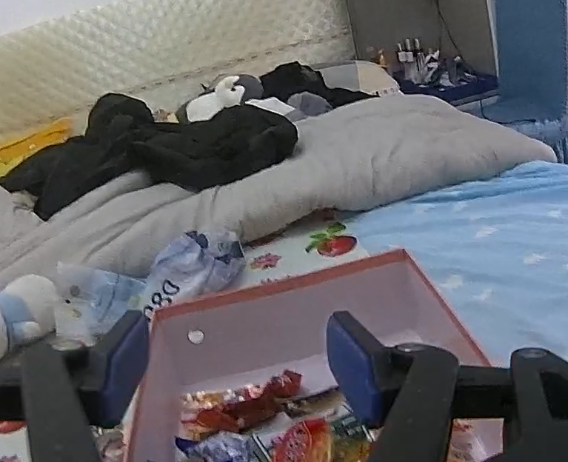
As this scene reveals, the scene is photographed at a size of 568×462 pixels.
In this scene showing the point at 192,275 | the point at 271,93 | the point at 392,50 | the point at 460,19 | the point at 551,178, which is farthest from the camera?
the point at 392,50

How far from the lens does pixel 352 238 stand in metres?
0.924

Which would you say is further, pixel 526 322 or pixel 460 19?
pixel 460 19

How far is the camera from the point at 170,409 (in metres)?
0.573

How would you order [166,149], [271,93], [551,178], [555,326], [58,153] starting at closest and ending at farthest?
[555,326] < [551,178] < [166,149] < [58,153] < [271,93]

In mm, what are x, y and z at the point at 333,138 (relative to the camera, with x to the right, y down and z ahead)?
(111, -204, 1201)

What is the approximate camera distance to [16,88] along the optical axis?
6.432ft

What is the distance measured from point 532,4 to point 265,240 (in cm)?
134.1

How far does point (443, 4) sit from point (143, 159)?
1.582 metres

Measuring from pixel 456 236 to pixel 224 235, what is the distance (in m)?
0.375

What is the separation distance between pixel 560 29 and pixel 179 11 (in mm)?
1422

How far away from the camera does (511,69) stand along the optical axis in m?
1.852

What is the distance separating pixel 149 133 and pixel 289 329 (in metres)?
0.782

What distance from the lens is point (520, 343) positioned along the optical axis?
1.937 ft

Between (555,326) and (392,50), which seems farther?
(392,50)

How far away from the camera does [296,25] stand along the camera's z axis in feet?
6.958

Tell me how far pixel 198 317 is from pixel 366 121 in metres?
0.774

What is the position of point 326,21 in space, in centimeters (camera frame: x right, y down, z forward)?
(18.7, -85.5, 214.2)

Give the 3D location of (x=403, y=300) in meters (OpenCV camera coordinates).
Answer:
(0.146, 0.086, 0.656)

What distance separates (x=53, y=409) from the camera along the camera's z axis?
0.073 meters

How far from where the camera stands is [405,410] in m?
0.077

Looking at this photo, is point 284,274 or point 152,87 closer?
point 284,274

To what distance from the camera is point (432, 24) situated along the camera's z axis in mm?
2220
